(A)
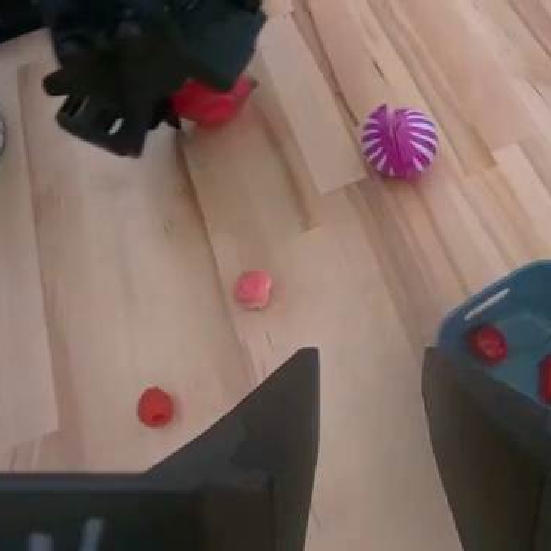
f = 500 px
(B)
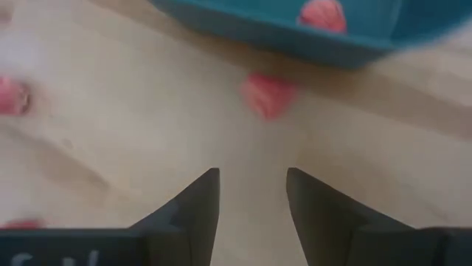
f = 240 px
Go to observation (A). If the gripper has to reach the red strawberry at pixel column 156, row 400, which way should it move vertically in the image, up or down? Down.
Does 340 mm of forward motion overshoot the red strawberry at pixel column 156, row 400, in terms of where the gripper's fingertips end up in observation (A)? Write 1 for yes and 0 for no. 1
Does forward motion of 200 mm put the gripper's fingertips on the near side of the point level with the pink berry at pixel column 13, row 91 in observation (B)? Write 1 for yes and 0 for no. 0
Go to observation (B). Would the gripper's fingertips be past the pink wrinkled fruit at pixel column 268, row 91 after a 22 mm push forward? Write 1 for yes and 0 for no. 0
